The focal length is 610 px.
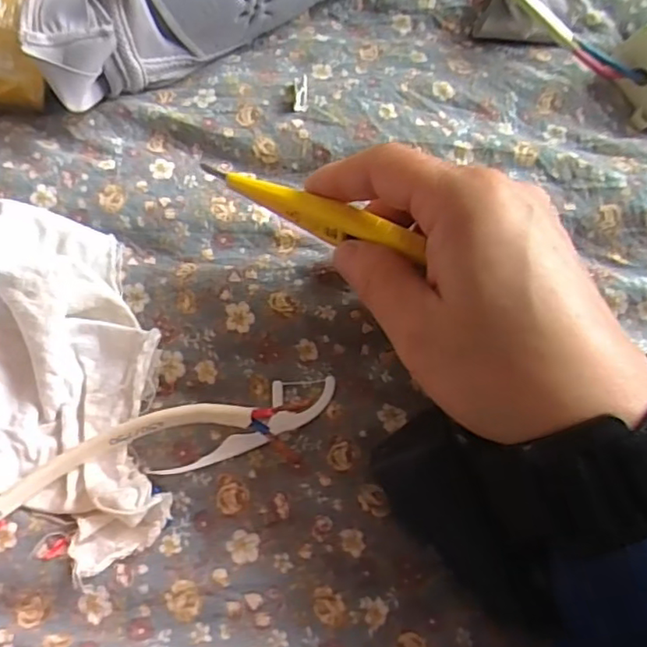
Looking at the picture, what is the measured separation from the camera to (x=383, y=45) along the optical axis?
1.028 ft

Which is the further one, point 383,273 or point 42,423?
point 42,423

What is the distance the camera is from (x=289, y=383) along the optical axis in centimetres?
24.8

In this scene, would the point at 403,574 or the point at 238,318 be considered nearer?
the point at 403,574

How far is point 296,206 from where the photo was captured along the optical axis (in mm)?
244

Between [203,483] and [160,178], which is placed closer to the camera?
[203,483]

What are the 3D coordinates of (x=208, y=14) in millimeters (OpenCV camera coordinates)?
(-54, -146, 287)

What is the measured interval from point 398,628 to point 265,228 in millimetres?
171

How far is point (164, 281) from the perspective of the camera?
0.847ft

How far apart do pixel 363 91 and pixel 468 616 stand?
23.4cm

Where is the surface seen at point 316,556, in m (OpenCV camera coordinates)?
(-0.003, 0.084, 0.217)

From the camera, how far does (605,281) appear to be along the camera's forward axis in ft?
0.86

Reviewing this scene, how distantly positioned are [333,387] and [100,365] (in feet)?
0.32

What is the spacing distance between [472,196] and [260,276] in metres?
0.11

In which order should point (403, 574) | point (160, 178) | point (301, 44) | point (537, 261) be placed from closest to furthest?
point (537, 261) → point (403, 574) → point (160, 178) → point (301, 44)

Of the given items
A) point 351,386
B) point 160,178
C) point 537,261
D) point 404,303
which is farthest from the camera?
point 160,178

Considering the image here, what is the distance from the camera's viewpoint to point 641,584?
0.534ft

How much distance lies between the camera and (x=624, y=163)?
0.29m

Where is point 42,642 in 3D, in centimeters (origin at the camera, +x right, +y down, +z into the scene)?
(-9.1, 10.4, 19.7)

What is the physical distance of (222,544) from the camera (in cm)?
21.7

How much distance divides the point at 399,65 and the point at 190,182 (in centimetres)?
12.2

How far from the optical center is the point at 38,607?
0.21m
